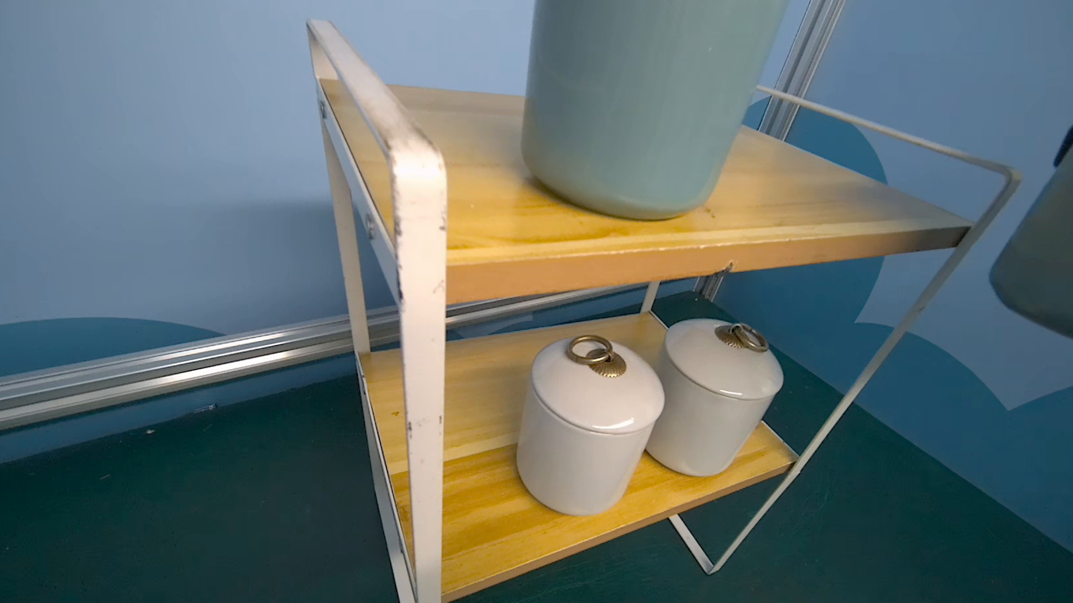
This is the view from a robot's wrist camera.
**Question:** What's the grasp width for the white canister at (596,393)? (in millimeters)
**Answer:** 67 millimetres

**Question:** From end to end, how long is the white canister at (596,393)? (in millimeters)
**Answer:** 96 millimetres

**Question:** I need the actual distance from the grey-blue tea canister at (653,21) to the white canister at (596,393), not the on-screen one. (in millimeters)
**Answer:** 145 millimetres

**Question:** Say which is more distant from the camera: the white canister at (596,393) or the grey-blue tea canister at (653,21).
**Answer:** The white canister

